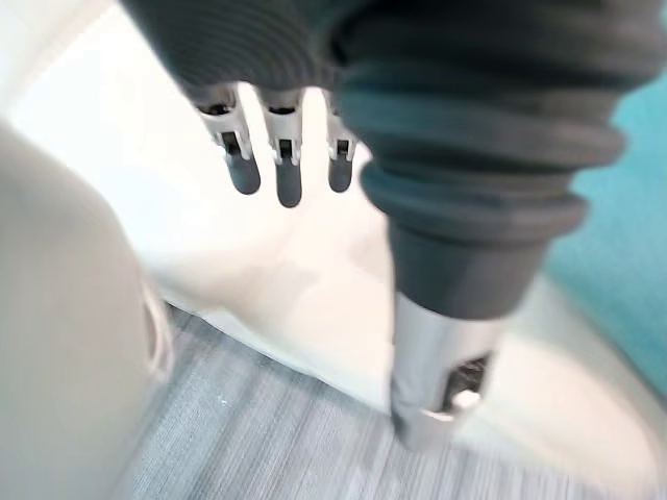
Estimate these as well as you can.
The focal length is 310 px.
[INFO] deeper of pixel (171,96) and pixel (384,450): pixel (384,450)
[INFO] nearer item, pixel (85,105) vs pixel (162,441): pixel (85,105)
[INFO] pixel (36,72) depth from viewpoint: 21.0 centimeters
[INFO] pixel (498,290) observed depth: 6.3 centimeters
